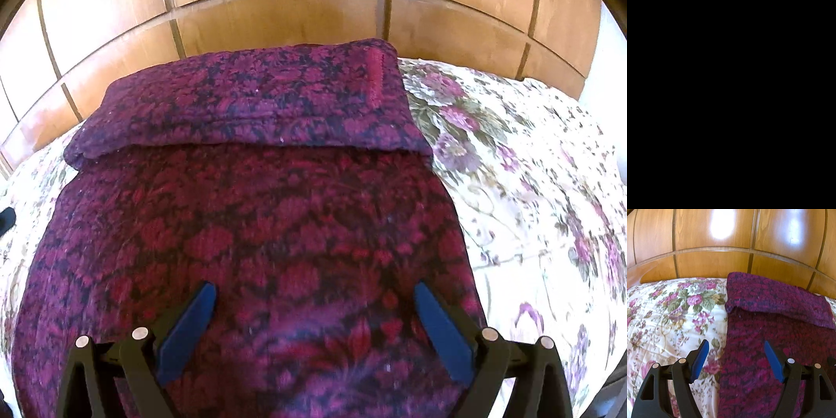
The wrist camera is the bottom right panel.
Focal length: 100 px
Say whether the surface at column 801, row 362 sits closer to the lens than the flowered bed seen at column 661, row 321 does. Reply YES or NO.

YES

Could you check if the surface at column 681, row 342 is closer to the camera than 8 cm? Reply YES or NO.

NO

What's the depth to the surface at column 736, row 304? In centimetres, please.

22.0 cm

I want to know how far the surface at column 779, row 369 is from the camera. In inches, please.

2.6 in

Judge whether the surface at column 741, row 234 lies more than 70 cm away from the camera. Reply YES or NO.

NO

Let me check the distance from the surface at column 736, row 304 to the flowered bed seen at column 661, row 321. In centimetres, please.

21.3 cm

